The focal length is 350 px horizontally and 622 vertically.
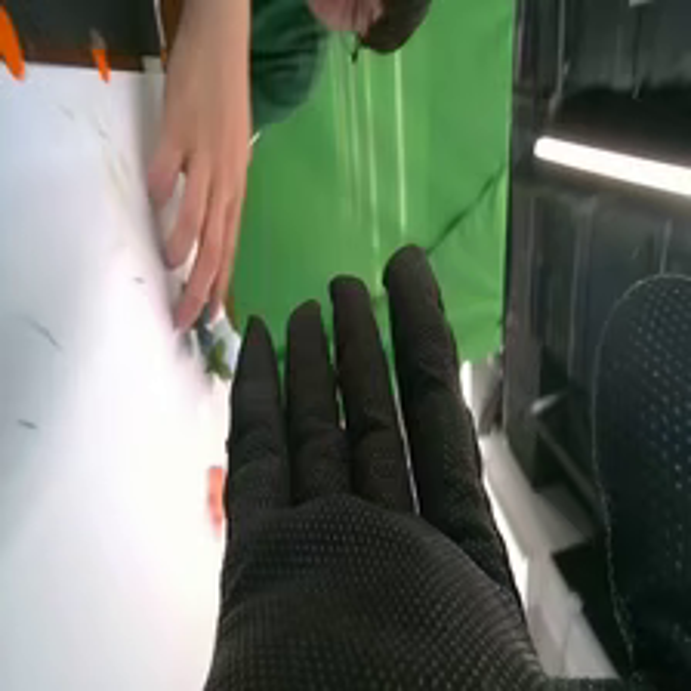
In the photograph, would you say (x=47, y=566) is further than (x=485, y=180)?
No

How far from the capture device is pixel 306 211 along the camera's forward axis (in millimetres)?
1341

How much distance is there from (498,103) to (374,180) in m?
0.480

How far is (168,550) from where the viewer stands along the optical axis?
261mm

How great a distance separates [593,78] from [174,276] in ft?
7.265

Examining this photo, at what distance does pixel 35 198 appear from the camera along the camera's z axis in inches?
6.58

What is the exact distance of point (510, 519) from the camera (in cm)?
291.7

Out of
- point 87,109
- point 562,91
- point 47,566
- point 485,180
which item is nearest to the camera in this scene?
point 47,566

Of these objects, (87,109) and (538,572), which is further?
(538,572)

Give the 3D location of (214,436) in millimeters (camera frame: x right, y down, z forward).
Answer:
(-150, 58, 388)

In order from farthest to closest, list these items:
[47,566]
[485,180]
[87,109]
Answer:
[485,180], [87,109], [47,566]

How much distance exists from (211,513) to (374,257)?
43.82 inches

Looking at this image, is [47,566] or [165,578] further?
[165,578]

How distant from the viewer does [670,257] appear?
160.0cm

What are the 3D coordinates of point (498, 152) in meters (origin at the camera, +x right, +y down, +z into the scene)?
(0.570, -0.410, 1.326)

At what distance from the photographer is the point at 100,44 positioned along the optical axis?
23.3 cm

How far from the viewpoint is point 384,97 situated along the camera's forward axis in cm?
124.5

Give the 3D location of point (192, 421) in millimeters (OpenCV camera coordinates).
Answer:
(-149, 42, 331)

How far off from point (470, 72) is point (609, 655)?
93.69 inches

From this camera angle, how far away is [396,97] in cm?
124.7

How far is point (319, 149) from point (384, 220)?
0.955 feet

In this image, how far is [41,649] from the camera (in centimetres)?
14.6

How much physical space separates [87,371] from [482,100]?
135.3 cm
